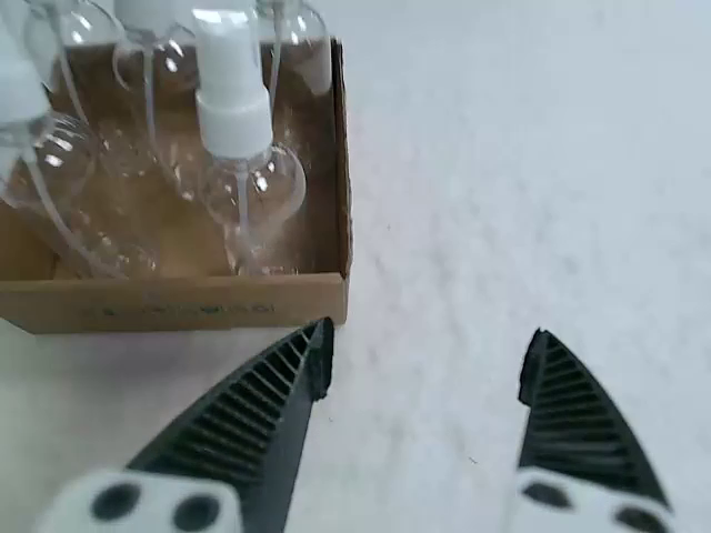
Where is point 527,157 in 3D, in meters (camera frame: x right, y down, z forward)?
(0.097, -0.066, 0.303)

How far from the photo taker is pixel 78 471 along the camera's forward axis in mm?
218

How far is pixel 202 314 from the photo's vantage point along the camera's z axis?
0.23 metres

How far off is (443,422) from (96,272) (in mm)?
185

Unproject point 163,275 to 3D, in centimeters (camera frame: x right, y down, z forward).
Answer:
(-10.6, 0.5, 26.4)

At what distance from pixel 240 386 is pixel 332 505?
135 mm

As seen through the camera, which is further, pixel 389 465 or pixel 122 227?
pixel 122 227

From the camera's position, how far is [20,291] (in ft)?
0.66

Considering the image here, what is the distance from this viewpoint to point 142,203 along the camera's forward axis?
0.932ft

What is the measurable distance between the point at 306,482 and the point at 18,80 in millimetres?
186

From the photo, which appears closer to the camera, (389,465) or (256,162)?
(256,162)

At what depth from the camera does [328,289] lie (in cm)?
21.6

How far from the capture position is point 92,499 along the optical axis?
73 mm

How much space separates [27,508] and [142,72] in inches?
7.57

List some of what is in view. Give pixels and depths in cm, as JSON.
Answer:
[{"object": "capped bottle", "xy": [240, 167], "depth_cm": 17.2}]

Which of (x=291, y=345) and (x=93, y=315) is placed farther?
(x=93, y=315)

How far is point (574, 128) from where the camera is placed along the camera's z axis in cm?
31.4

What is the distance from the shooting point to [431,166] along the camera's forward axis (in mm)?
300
